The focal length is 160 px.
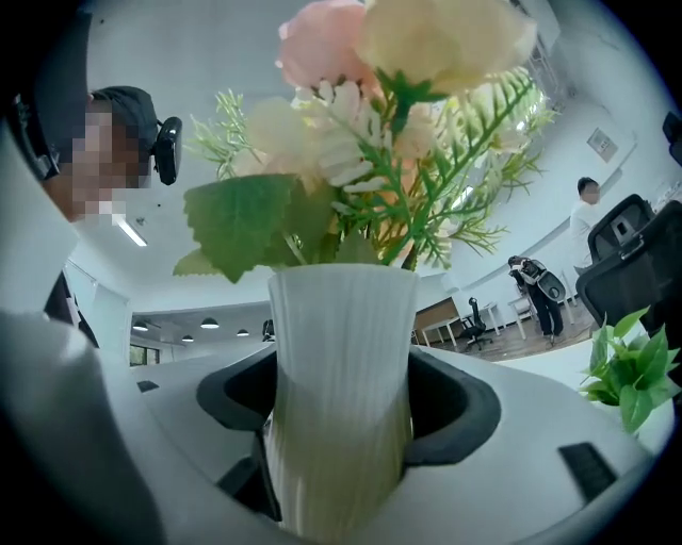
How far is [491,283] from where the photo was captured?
130.16 inches

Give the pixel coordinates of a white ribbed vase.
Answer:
[342,330]
